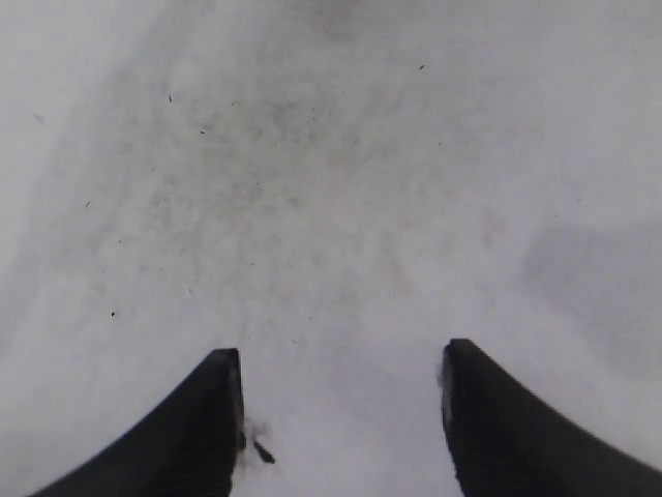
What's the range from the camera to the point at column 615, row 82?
approx. 8.6 inches

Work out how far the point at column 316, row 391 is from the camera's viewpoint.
approx. 10.1 inches

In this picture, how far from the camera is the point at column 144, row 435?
approx. 3.2 inches

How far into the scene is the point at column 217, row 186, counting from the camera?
approx. 12.5 inches

